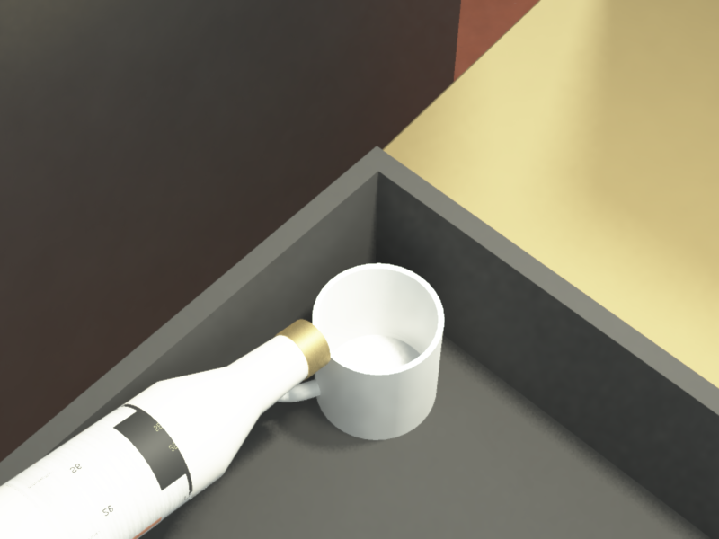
The distance between the lens and pixel (x=521, y=288) is seventy-six centimetres.
Taking depth into account, pixel (x=550, y=251) and the bottle at (x=156, y=446) are thirty-four centimetres apart.
The estimated distance from the mug at (x=377, y=338) to pixel (x=521, y=288) is thirteen centimetres.
